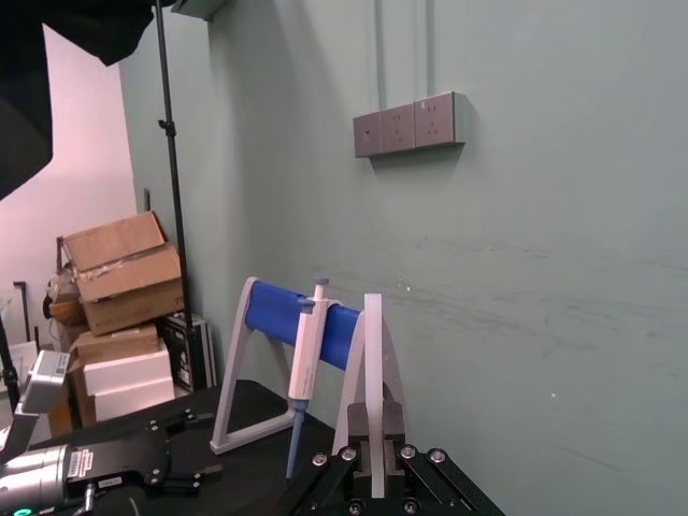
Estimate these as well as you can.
[INFO] estimated depth of the surface at (238,143): 1.4m.
[INFO] the surface at (228,329) to the surface at (622,425) dist: 1.4m.
[INFO] camera proximity the surface at (622,425) vs the surface at (72,326): The surface at (622,425).
